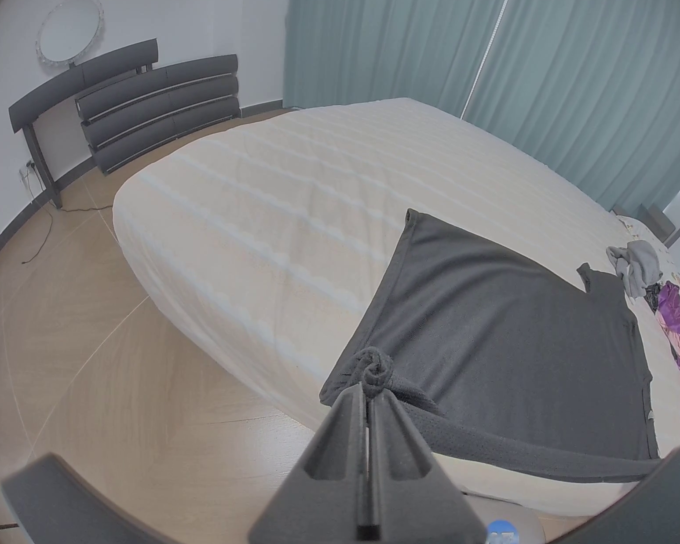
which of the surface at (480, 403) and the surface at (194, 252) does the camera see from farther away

The surface at (194, 252).

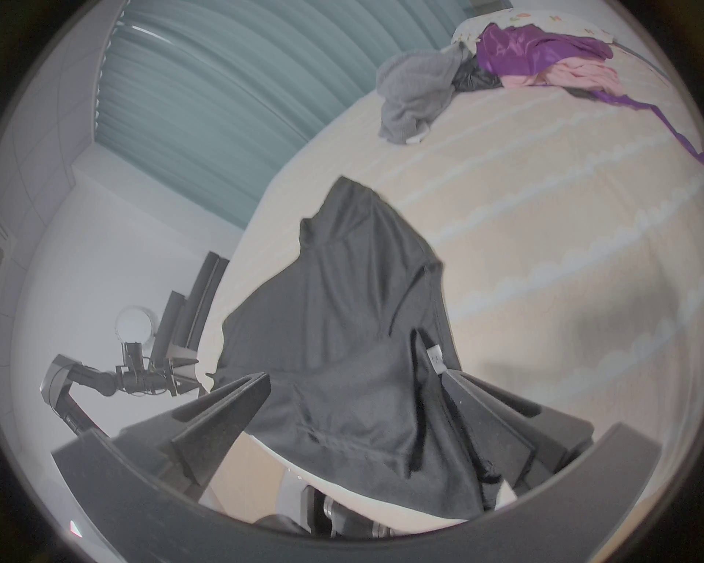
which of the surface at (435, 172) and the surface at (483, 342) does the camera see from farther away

The surface at (435, 172).

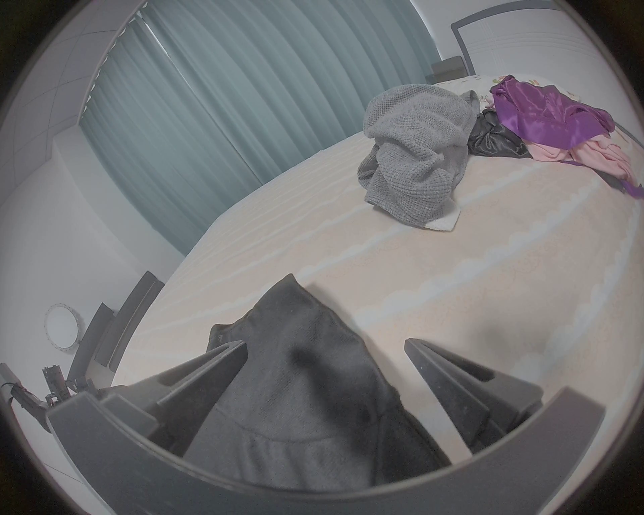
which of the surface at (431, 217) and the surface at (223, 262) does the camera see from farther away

The surface at (223, 262).

